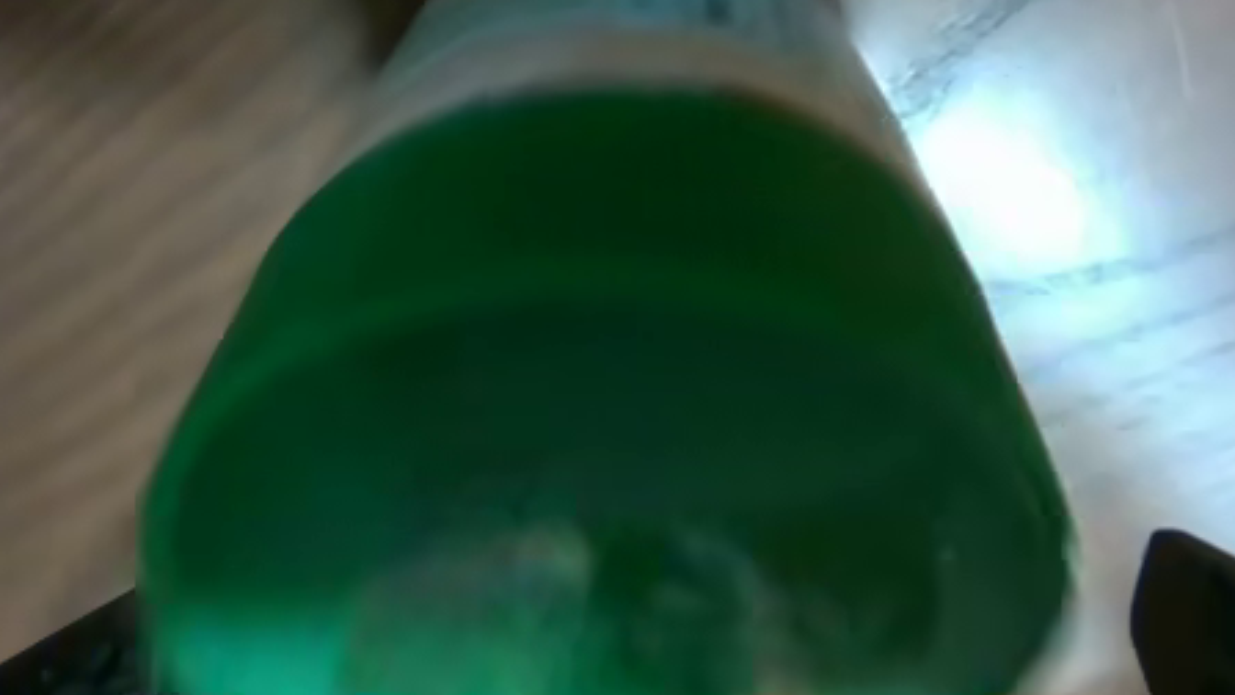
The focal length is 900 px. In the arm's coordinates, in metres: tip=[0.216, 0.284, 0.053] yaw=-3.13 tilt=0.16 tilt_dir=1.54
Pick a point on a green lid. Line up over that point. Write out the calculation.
Green lid: at (508, 608)
Going straight down, the gripper lands at: (661, 292)
Offset right in the picture: about -0.011 m
Offset up in the picture: about 0.028 m, ignoring height (the point only appears below the landing spot because of the viewpoint)
Picture right, in the arm's axes = (cos(yaw), sin(yaw)) = (cos(-3.13), sin(-3.13)) = (-1.000, -0.012)
Picture up, in the arm's axes = (-sin(yaw), cos(yaw)) = (0.012, -1.000)
Move = offset right * picture right + offset up * picture up = -0.011 * (-1.000, -0.012) + 0.028 * (0.012, -1.000) = (0.011, -0.028) m
Target = tip + move = (0.216, 0.284) + (0.011, -0.028) = (0.227, 0.256) m
Length of the move = sqrt(0.011^2 + (-0.028)^2) = 0.030 m
Lined up before moving (within 0.02 m)? 0.030 >= 0.02, so no
